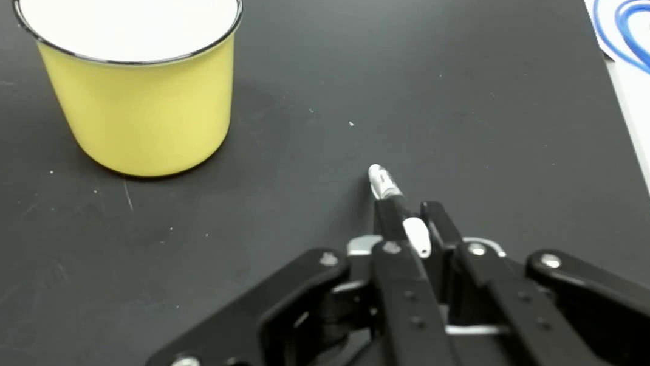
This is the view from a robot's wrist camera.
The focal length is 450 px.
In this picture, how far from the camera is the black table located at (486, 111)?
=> Approx. 338 mm.
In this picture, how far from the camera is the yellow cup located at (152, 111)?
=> Approx. 205 mm.
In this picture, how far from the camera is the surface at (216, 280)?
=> Approx. 217 mm.
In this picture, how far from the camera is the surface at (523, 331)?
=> Approx. 87 mm.
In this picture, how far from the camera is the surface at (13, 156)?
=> Approx. 238 mm.
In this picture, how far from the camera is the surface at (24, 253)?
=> Approx. 208 mm.
